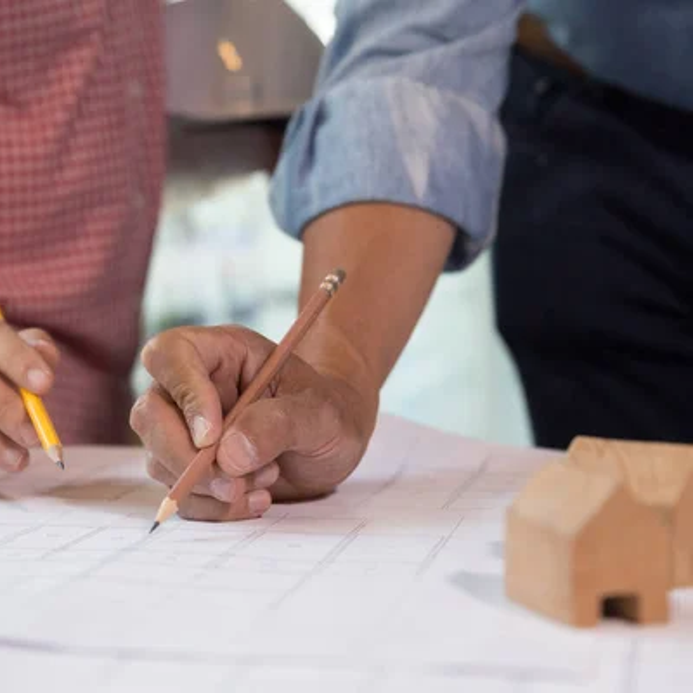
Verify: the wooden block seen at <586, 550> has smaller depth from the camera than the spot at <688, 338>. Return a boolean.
True
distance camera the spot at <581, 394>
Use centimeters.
137.1 centimeters.
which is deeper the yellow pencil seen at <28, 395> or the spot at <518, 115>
The spot at <518, 115>.
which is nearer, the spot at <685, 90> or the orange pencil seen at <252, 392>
The orange pencil seen at <252, 392>.
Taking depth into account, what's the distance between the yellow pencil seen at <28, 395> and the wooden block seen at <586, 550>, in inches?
13.7 inches.
